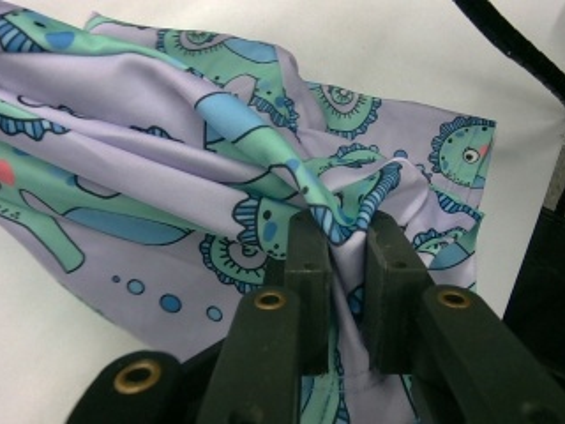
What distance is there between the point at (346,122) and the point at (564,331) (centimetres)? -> 20.9
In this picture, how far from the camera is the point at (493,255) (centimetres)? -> 20.4
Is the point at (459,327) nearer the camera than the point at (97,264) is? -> yes
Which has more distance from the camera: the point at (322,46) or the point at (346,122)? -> point at (322,46)
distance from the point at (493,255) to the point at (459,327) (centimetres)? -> 16.9
